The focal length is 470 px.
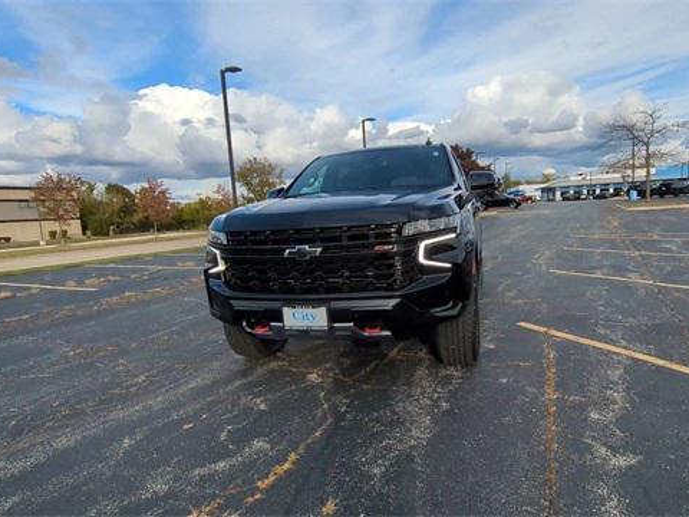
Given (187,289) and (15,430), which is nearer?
(15,430)

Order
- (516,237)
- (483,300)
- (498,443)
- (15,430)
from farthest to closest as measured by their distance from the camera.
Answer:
1. (516,237)
2. (483,300)
3. (15,430)
4. (498,443)

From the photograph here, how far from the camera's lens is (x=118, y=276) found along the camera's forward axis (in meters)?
11.2

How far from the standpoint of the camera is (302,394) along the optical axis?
3398 mm

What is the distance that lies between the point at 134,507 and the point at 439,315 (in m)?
1.94

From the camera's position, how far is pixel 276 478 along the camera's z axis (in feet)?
7.83

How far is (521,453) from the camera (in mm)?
2463

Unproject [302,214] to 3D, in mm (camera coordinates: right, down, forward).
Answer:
(-278, -291, 3104)

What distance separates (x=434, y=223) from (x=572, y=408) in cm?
146

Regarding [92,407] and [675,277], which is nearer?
[92,407]

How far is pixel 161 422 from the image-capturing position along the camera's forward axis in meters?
3.12

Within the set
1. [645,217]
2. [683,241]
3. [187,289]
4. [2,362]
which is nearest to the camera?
[2,362]

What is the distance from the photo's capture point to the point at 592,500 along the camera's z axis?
2055 mm

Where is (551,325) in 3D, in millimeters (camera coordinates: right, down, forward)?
(2118, 681, 4681)

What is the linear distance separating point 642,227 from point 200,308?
1464 cm

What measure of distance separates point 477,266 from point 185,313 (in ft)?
13.6

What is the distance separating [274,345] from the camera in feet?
13.9

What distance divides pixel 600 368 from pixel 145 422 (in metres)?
3.31

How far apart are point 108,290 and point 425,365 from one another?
7318mm

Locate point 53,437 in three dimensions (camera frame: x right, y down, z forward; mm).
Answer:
(-1861, 1147, 3047)

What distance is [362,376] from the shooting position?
3630mm

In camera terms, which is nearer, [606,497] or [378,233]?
[606,497]

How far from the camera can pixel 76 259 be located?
57.1ft
